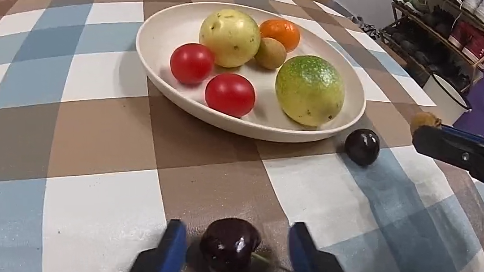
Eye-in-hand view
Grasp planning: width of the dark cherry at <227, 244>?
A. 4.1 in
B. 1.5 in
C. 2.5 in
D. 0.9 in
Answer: D.
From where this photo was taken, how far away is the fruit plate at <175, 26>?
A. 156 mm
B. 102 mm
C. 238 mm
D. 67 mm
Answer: C.
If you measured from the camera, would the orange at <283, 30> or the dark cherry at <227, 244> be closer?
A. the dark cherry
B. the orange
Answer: A.
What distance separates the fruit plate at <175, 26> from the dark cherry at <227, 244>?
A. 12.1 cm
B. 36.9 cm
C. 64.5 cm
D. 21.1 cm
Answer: D.
